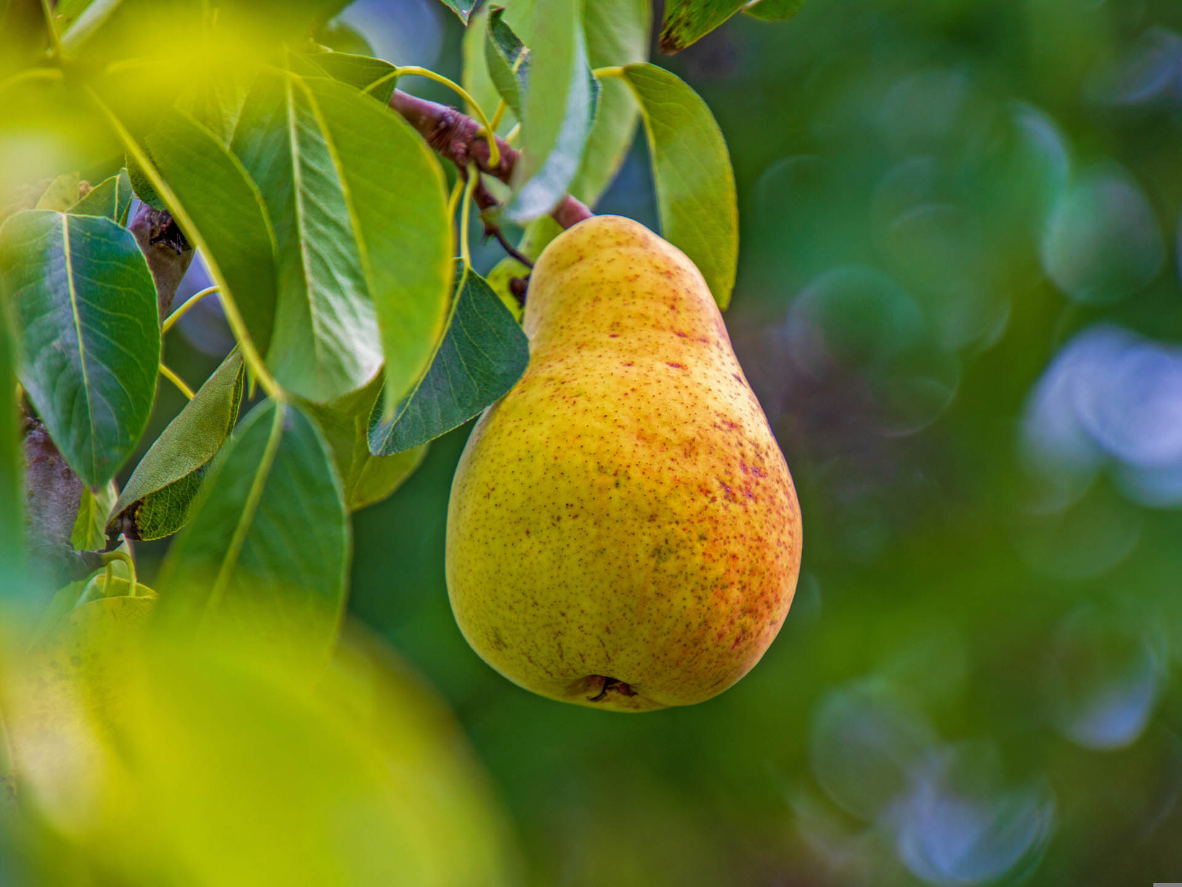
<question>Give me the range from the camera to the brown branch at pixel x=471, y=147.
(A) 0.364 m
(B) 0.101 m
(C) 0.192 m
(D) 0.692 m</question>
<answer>(A)</answer>
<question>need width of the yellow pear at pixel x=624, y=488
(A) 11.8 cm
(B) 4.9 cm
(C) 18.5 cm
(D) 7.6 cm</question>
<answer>(D)</answer>
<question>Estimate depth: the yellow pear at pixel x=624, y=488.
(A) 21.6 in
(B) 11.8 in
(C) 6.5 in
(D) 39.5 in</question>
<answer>(B)</answer>
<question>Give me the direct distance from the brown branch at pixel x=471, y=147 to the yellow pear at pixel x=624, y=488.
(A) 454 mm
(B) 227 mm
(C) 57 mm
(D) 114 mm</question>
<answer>(D)</answer>
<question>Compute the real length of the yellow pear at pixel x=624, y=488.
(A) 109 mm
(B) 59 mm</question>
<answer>(A)</answer>
